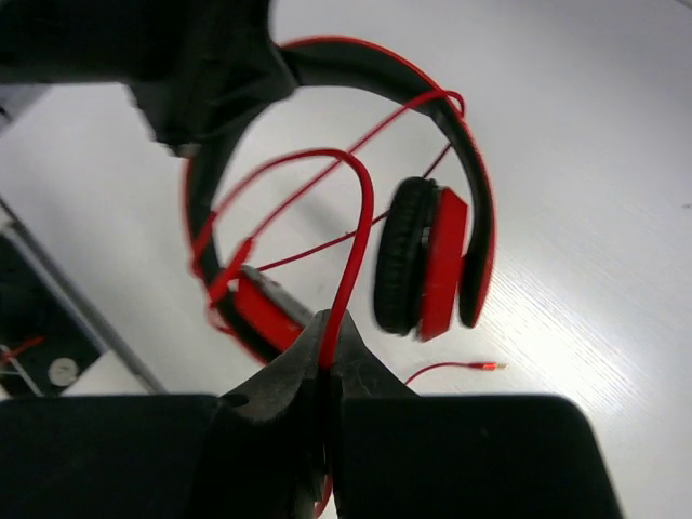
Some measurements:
| length (the earcups) | 8.1 cm |
| farther one between the plug and the headband | the plug |
| the earcups breadth | 4.4 cm |
| the earcups at (439,260) ↔ the plug at (487,368) distance | 23.9 cm |
